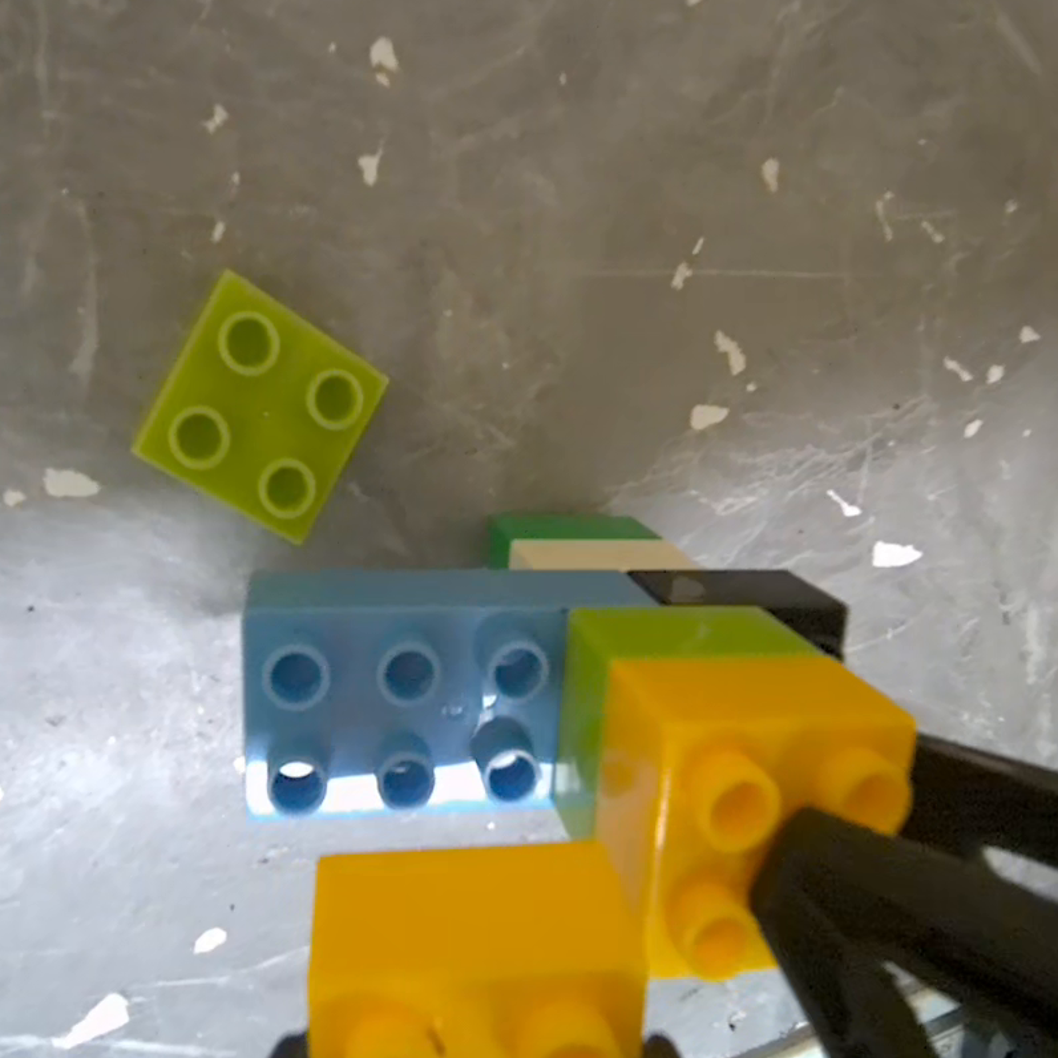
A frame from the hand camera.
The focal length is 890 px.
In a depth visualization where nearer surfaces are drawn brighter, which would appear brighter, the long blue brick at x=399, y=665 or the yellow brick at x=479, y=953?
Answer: the yellow brick
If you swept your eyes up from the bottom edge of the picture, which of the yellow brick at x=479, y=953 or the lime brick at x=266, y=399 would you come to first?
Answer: the yellow brick
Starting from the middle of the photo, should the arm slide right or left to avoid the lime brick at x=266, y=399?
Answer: right
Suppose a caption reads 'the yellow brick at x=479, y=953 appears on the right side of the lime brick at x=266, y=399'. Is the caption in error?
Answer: no
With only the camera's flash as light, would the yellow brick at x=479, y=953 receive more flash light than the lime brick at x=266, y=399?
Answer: yes
